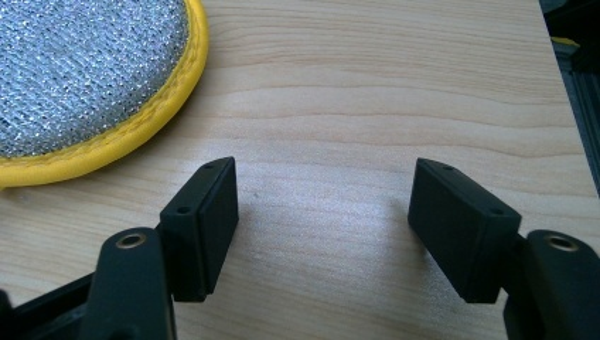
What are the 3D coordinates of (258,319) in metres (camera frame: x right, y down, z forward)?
(-0.013, 0.048, 0.099)

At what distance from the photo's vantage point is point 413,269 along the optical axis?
106 mm

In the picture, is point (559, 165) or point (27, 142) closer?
point (27, 142)

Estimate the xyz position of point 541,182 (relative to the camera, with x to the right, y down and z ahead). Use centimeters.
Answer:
(9.6, 0.5, 12.2)

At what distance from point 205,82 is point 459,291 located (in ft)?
0.421

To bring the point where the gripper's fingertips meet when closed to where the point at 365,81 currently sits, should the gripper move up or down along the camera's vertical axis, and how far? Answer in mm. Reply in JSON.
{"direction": "up", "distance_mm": 48}

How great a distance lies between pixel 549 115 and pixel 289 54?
122 millimetres

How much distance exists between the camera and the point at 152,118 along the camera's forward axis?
0.367ft

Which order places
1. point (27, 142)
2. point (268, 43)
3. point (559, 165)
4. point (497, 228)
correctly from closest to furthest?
point (497, 228)
point (27, 142)
point (559, 165)
point (268, 43)

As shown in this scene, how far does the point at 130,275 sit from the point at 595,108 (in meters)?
0.990

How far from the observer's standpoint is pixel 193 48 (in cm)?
12.5

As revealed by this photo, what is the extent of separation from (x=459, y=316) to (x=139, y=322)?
9.7cm

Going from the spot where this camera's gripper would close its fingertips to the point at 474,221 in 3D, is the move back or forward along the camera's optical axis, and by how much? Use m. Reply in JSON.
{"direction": "back", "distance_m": 0.045}

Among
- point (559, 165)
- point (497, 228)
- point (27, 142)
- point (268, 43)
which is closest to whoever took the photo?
point (497, 228)

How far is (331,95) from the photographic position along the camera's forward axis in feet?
0.462

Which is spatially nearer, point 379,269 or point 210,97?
point 379,269

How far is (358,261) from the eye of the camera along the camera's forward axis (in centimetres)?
10.7

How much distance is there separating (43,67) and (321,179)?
0.111m

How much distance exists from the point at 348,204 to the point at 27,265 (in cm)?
11.5

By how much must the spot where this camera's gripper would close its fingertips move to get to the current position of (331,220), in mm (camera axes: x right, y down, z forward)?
(3, 12, 2)

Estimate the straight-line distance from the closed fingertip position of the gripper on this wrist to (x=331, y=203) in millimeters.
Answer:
9

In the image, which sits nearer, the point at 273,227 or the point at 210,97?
the point at 273,227

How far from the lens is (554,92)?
0.465ft

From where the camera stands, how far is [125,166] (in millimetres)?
124

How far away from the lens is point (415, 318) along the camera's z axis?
99 millimetres

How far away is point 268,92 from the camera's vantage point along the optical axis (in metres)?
0.141

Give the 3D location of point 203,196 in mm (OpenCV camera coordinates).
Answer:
(-23, 6, 72)
